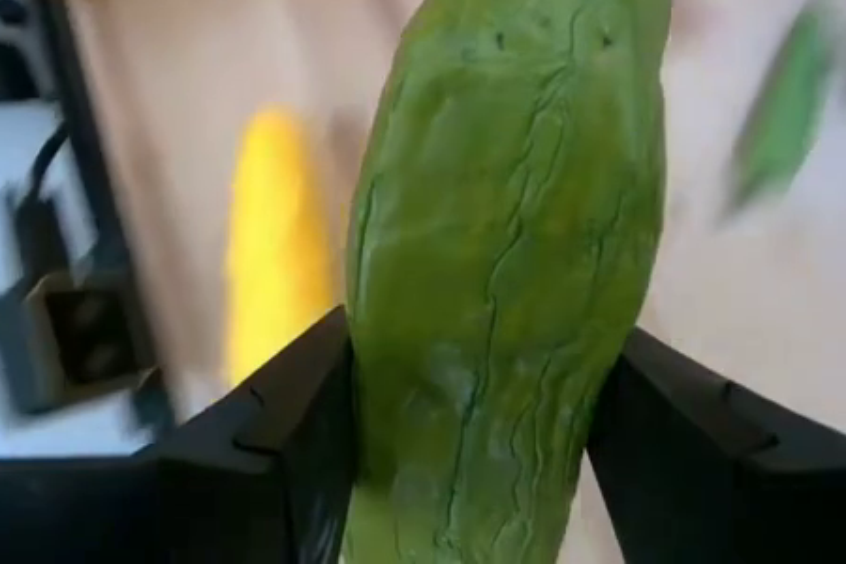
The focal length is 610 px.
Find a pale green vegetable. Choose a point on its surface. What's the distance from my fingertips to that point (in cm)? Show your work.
Where the fingertips would meet: pixel (467, 333), depth ≈ 10.9 cm
Pale green vegetable: pixel (504, 226), depth ≈ 7.5 cm
Forward = object depth - fingertip depth = 7.5 - 10.9 = -3.4 cm
Right of the fingertips ≈ 0.1 cm
Down from the fingertips ≈ -1.9 cm
Total distance = sqrt(forward^2 + right^2 + down^2) = sqrt((-3.4)^2 + 0.1^2 + (-1.9)^2) = 3.9 cm
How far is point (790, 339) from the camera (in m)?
0.179
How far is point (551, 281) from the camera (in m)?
0.076
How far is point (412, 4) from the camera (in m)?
0.221
